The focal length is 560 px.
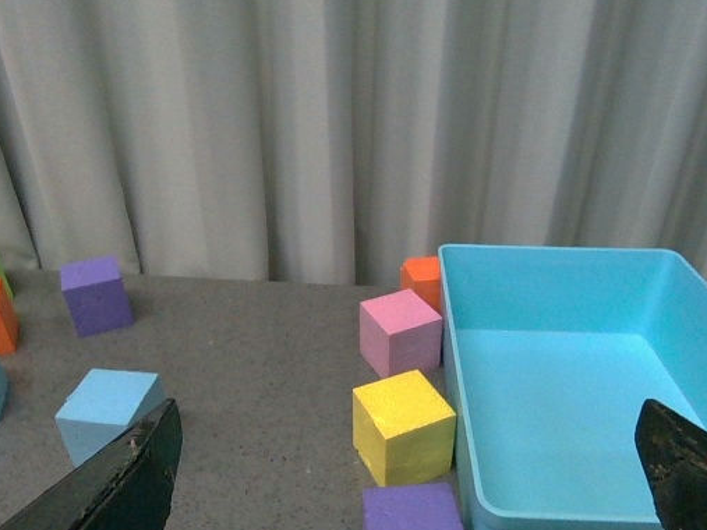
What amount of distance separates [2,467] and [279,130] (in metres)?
0.43

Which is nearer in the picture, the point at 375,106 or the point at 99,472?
the point at 99,472

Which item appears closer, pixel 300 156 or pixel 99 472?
pixel 99 472

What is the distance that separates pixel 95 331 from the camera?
0.60 meters

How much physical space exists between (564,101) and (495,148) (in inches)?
4.37

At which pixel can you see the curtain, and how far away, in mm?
(324, 88), 593 mm

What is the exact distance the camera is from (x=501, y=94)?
0.66 metres

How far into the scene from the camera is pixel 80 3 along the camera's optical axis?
0.57m

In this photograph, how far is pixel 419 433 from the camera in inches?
15.61

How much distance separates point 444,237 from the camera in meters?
0.71

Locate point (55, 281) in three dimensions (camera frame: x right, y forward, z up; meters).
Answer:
(-0.386, 0.713, -0.021)

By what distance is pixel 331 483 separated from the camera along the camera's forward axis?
16.73 inches

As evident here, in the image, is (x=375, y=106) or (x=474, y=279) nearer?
(x=474, y=279)

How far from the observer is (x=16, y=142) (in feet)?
2.18

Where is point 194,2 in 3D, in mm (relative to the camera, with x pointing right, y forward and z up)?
(-157, 556, 259)

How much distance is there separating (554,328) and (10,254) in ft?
2.26

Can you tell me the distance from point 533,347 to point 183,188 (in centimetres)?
44.0

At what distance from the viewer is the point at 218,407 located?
0.50m
